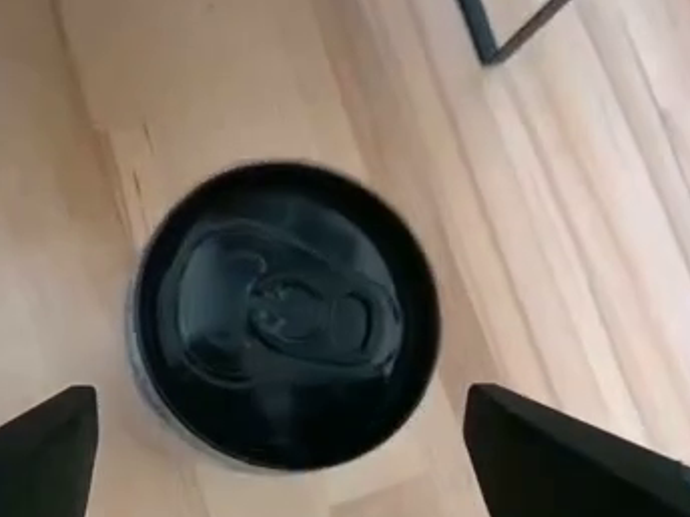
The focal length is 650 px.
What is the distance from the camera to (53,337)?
9.36 inches

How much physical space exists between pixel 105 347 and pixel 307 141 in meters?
0.128

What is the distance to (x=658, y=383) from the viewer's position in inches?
12.89

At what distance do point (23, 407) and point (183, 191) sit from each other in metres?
0.110

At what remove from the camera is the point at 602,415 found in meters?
0.313

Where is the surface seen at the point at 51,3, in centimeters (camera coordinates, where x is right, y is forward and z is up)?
(-12.8, 27.2, 11.3)

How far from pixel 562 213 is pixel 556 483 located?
26.2 centimetres

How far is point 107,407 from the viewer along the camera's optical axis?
0.783 feet

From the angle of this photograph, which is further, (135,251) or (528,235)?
(528,235)

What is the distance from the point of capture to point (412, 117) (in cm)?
31.8

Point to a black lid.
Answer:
(281,313)

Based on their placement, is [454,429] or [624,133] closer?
[454,429]

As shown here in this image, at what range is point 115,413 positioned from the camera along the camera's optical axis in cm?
23.9

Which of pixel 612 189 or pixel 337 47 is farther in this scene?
pixel 612 189

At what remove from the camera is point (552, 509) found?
8.7cm

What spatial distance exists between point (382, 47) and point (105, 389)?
0.670ft

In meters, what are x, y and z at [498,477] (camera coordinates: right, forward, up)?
(0.022, 0.099, -0.033)

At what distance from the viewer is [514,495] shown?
95 millimetres
